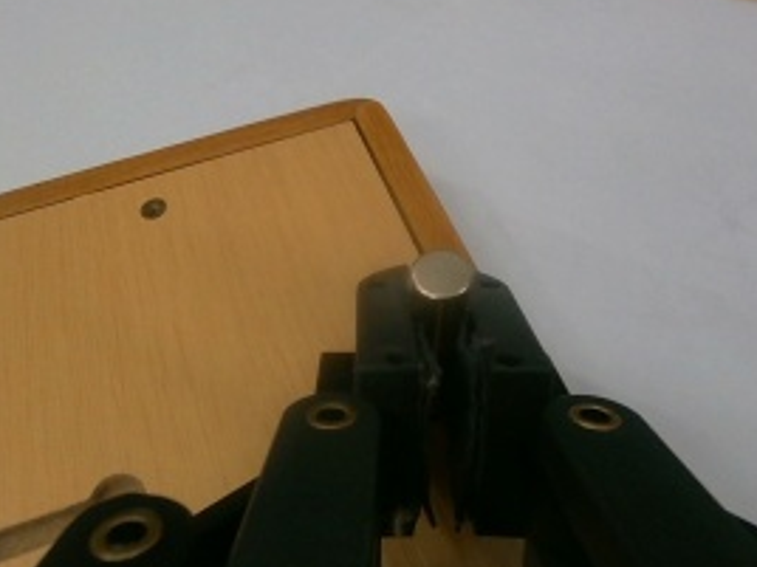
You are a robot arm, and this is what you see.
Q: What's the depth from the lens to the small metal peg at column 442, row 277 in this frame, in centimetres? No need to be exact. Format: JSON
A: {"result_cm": 9}
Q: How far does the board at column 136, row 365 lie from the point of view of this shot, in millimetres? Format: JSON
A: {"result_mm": 102}
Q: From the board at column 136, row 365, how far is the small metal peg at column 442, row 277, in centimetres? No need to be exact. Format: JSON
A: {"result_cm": 5}
